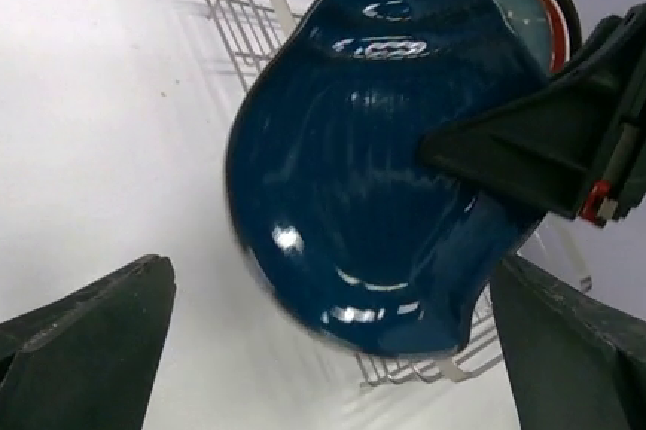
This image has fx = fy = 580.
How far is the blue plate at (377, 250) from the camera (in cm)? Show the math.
Real span ≈ 16.1 cm
Opposite edges: (291, 313), (500, 13)
Span in pixels = √((500 − 291)² + (313 − 13)²) = 366 px
Distance from the camera = focal length × real span / span in pixels = 580 × 16.1 / 366 = 25.5 cm
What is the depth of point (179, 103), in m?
0.460
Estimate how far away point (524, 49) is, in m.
0.263
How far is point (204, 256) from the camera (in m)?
0.411
